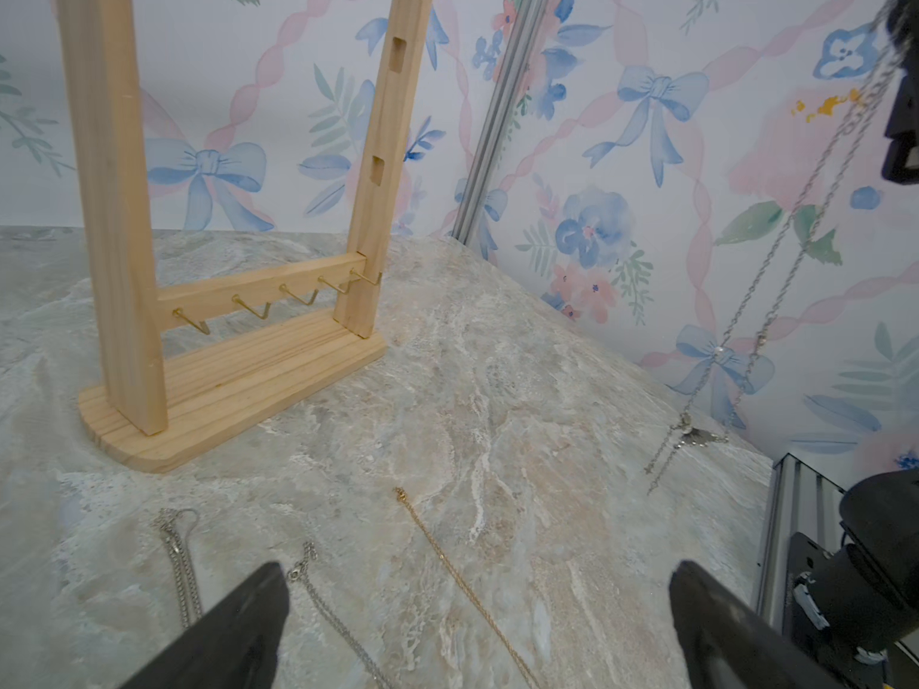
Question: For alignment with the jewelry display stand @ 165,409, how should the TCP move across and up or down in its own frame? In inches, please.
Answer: left: 8.2 inches, down: 2.5 inches

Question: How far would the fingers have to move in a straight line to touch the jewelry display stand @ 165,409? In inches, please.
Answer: 10.5 inches

